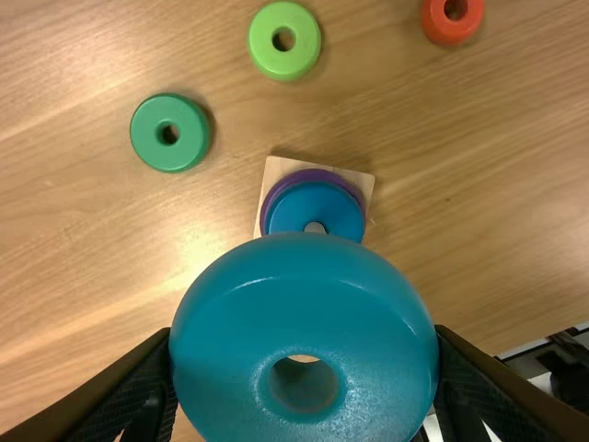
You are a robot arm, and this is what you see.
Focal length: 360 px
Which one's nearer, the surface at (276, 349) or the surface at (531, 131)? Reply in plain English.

The nearer one is the surface at (276, 349).

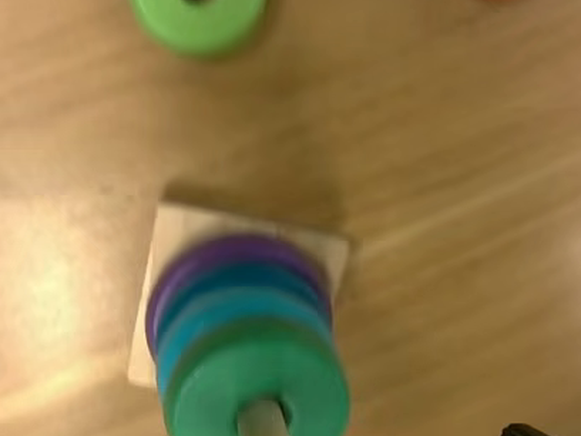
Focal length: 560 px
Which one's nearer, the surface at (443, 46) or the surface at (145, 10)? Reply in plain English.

The nearer one is the surface at (145, 10).

